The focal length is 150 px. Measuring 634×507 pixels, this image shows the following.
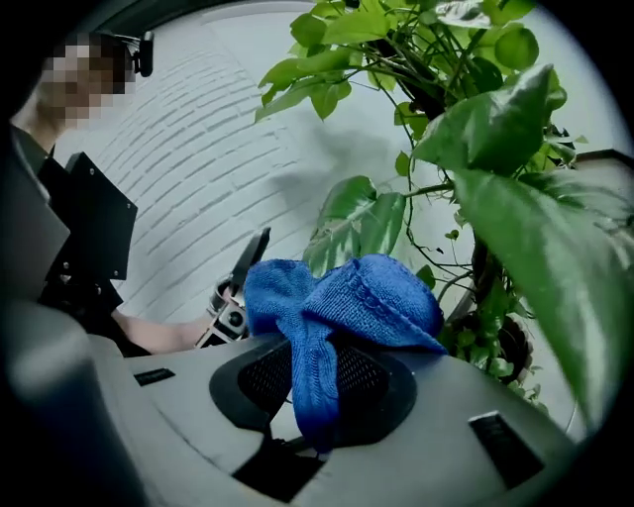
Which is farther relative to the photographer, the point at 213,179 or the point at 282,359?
the point at 213,179

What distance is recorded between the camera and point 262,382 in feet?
0.21

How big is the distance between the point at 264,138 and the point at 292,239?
36.9 centimetres

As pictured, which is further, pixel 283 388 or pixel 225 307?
pixel 225 307

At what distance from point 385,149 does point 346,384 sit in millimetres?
767

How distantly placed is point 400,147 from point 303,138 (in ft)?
1.51

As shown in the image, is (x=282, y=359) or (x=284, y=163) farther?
(x=284, y=163)

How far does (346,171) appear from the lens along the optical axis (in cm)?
51.1

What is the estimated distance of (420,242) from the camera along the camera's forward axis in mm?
633

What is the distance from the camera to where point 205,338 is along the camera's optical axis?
0.485ft

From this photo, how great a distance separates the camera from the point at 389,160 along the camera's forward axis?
21.92 inches

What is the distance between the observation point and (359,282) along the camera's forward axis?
3.29 inches

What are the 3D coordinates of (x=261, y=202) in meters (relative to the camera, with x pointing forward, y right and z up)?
(0.449, -0.176, 0.157)

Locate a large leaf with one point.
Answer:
[362, 223]

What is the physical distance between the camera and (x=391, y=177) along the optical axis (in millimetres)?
564

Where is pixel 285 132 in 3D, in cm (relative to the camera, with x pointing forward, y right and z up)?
(44.7, -10.9, 42.6)

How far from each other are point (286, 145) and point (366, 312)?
566 mm

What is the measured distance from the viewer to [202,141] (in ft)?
1.24

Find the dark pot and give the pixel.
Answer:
(505, 347)
